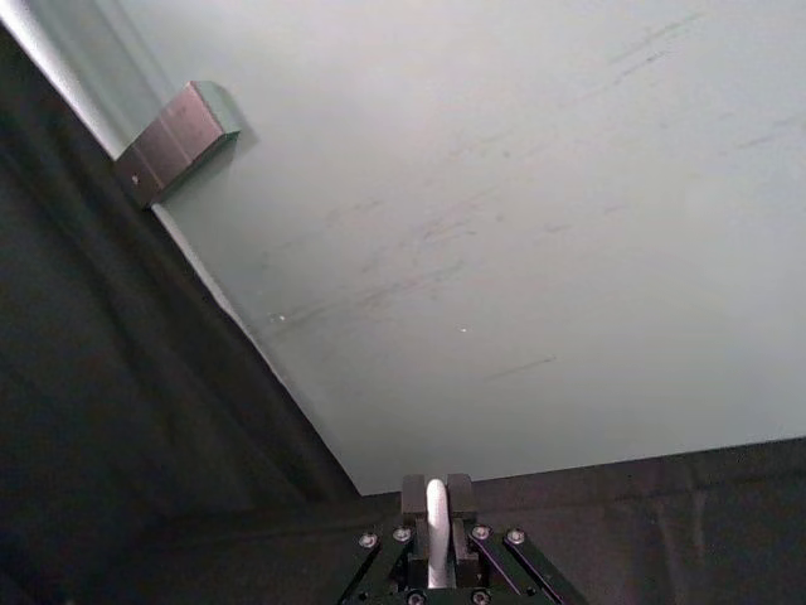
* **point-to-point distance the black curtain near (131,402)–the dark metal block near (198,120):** 0.490m.
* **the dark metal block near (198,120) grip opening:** 0.095m.
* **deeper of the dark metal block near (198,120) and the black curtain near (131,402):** The black curtain.
